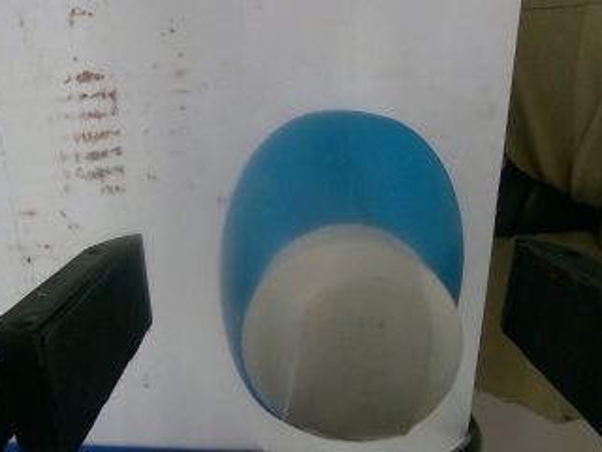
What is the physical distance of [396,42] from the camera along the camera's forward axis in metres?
0.228

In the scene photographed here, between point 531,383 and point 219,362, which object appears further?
point 531,383

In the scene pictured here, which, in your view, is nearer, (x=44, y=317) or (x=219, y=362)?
(x=44, y=317)

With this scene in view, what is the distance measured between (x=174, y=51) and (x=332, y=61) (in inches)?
3.54

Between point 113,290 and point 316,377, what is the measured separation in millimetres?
49

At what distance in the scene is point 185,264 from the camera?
0.847ft

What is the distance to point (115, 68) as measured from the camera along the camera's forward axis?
23.1cm

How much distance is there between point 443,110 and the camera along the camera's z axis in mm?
235

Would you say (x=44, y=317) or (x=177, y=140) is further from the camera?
(x=177, y=140)

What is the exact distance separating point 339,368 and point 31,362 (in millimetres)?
46

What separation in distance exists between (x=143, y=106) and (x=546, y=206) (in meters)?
0.412

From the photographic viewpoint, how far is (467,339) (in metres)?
0.265

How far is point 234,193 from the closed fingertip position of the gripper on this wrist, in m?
0.143

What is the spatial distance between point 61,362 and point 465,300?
243 millimetres

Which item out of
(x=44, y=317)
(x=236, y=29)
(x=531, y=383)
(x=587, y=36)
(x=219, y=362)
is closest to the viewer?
(x=44, y=317)

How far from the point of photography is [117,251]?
0.087 metres

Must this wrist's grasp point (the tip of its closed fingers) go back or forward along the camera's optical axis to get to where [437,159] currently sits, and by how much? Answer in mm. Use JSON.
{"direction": "forward", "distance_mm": 125}

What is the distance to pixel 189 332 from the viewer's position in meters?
0.269

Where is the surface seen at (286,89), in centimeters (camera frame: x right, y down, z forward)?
(-0.8, -7.8, 23.4)

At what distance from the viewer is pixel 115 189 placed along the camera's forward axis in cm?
24.7

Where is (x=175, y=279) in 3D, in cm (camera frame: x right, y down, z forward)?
(-8.1, 3.5, 26.1)

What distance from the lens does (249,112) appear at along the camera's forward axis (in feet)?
0.776

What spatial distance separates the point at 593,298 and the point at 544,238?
405 millimetres

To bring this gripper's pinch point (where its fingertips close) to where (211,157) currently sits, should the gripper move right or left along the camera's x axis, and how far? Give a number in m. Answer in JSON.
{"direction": "left", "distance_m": 0.058}

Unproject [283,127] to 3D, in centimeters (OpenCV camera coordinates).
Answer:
(-1.1, -5.7, 23.6)

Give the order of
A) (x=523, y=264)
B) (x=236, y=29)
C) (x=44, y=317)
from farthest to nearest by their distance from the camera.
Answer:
(x=236, y=29), (x=523, y=264), (x=44, y=317)

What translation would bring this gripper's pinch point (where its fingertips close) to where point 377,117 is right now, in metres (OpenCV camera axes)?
(0.037, -0.068, 0.115)
